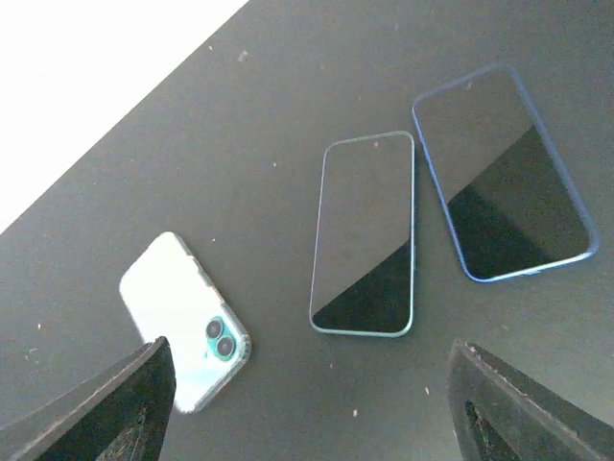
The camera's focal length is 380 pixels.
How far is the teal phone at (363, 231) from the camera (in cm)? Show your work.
Real size ≈ 14.8 cm
Endpoints: (360, 334), (367, 136)
Size in pixels = sqrt((367 - 360)^2 + (334 - 136)^2) = 198 px
Distance = focal length * real size / size in pixels = 380 * 14.8 / 198 = 28.4 cm
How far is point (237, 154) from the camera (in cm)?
35.8
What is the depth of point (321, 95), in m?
0.338
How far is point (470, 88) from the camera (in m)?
0.269
